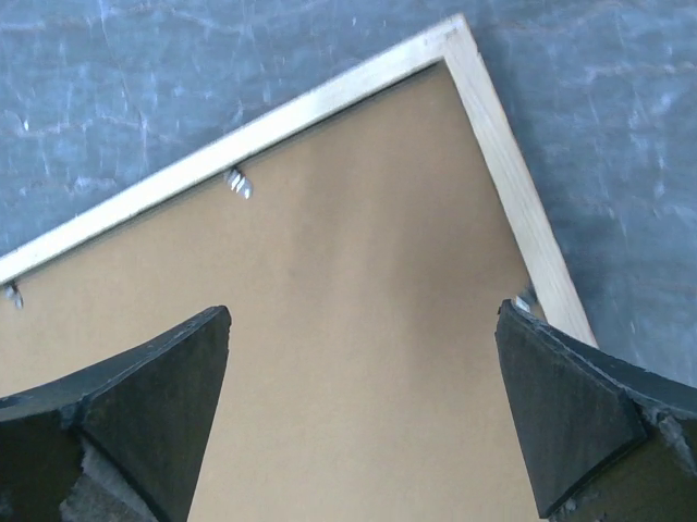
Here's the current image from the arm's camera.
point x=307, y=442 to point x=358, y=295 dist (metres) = 0.08
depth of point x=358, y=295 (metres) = 0.24
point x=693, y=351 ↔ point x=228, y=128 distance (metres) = 0.25
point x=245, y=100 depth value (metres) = 0.26
